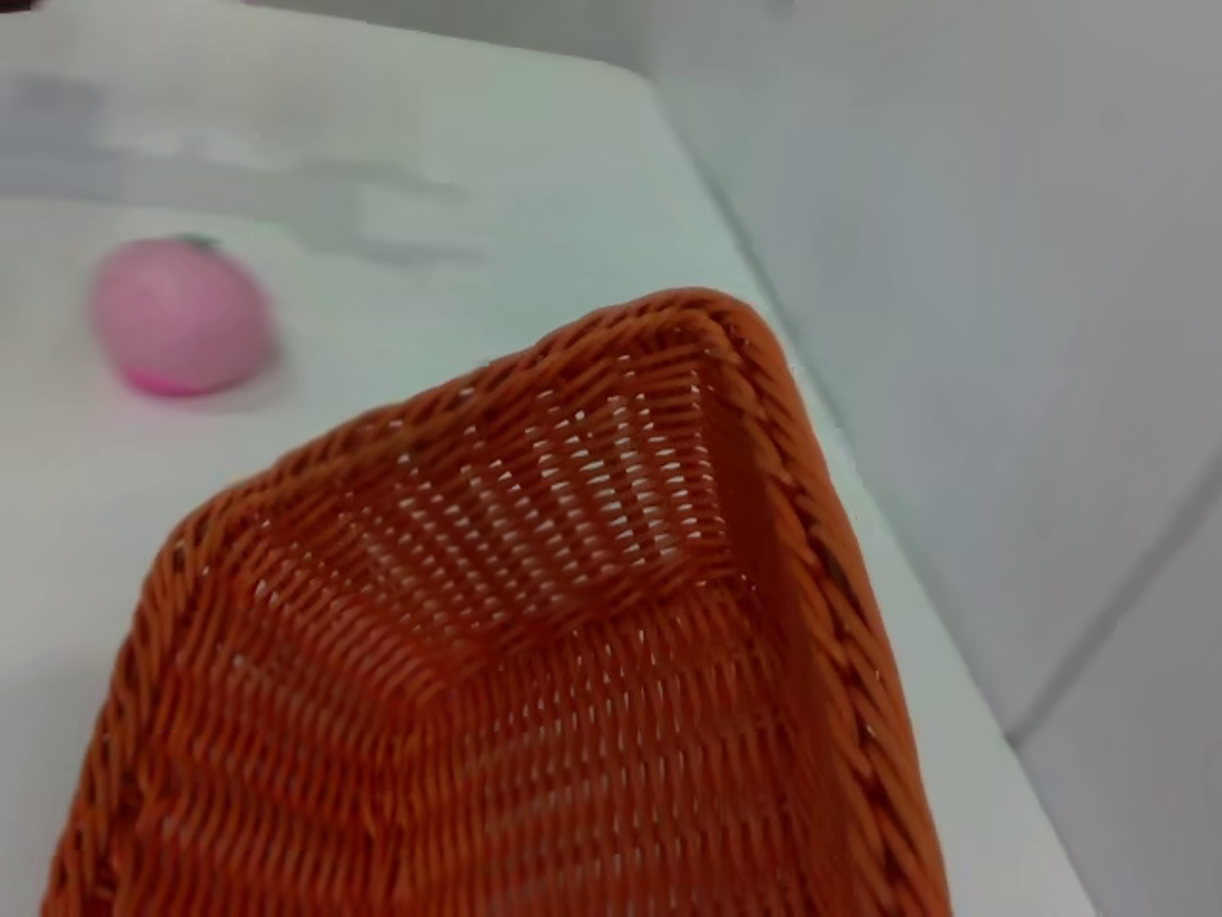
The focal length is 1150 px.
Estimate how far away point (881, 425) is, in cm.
53.8
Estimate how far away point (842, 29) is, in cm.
56.7
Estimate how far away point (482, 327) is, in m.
0.548
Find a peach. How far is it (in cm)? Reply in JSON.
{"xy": [178, 318], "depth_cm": 43.9}
